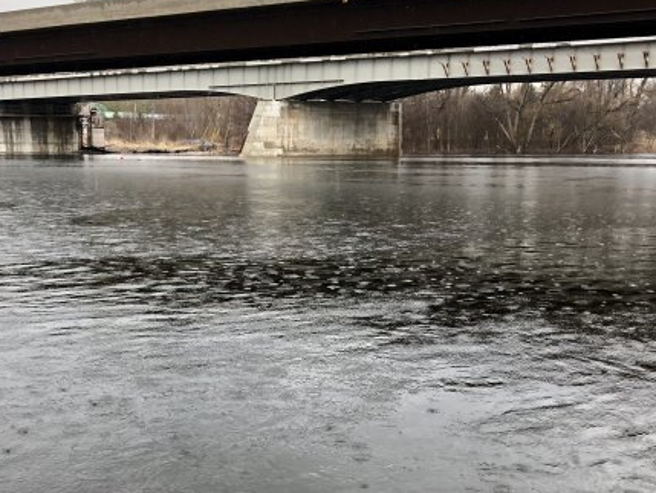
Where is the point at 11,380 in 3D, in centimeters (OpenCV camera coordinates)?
(-200, 85, 458)

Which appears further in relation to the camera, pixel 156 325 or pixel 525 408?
pixel 156 325

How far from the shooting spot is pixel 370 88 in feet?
193

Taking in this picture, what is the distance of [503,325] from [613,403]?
1984 millimetres

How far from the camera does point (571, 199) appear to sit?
2027 cm

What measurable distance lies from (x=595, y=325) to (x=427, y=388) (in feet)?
8.19

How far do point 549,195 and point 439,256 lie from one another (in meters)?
12.7

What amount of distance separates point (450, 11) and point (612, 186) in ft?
43.3

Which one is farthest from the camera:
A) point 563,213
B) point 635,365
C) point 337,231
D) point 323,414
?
point 563,213

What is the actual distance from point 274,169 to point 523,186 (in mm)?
17381

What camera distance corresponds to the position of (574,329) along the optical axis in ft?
20.8

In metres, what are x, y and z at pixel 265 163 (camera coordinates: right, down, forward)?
(-4.38, -5.80, 51.82)

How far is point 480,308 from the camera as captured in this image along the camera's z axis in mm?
7063

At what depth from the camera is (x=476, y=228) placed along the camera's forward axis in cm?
1341

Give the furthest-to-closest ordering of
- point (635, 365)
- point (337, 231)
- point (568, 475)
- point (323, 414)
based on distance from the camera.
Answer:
point (337, 231), point (635, 365), point (323, 414), point (568, 475)

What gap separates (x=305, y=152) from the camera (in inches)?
2419

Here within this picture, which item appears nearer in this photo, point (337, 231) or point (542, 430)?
point (542, 430)

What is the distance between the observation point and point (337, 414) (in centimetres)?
419

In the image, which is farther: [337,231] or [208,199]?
[208,199]

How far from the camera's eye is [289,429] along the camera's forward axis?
12.9ft

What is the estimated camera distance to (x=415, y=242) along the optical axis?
11591mm

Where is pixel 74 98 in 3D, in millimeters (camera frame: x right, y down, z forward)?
(-25119, -14638, 72147)

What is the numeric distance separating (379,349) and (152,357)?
5.46 ft
